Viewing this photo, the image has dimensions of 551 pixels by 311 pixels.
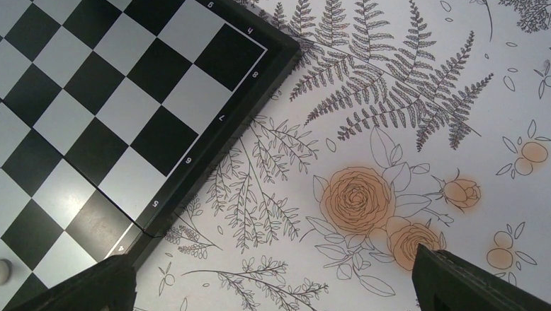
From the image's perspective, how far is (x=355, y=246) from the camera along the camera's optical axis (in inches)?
6.79

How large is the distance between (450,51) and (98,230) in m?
0.23

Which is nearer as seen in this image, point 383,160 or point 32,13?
point 383,160

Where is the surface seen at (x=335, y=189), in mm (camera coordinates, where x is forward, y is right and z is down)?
(179, 35, 20)

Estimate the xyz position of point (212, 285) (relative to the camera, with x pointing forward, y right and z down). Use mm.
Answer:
(180, -38, 78)

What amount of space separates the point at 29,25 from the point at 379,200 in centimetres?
25.7

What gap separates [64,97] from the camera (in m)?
0.19

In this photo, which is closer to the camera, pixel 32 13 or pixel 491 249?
pixel 491 249

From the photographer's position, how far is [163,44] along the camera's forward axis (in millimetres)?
190

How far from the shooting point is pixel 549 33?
0.573ft

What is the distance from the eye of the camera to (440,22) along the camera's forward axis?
0.18 m

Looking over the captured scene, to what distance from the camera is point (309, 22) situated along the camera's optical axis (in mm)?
196

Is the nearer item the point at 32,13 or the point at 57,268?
the point at 57,268

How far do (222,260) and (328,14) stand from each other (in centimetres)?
16.8

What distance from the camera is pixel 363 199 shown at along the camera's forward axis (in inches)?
6.91

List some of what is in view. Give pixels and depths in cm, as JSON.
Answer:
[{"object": "board", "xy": [114, 117], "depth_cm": 18.7}]

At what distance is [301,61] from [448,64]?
87mm

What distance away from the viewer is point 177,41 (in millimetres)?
189
